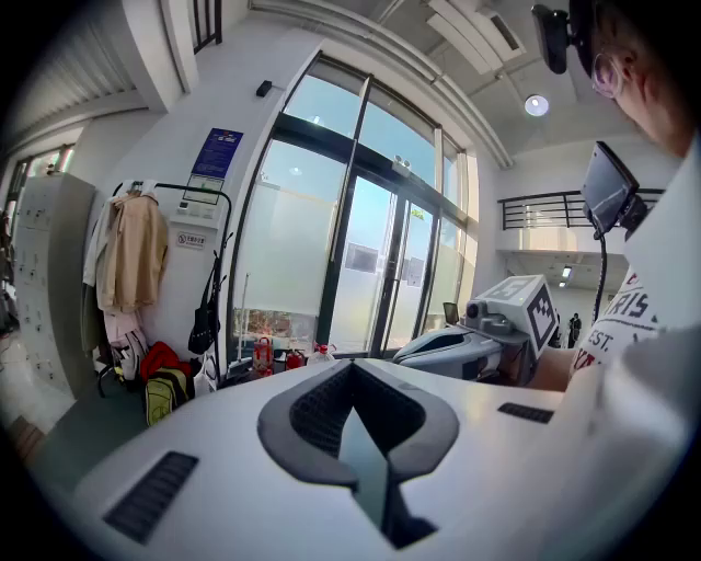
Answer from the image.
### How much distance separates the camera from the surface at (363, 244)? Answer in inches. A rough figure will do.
77 in

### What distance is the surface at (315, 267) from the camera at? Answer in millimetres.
1788 mm

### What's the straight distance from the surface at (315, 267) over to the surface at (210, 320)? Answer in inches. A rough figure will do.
44 in

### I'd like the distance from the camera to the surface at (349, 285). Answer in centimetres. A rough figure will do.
195 cm

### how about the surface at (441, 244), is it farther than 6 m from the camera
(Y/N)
N

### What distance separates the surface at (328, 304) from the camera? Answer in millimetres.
1827 mm

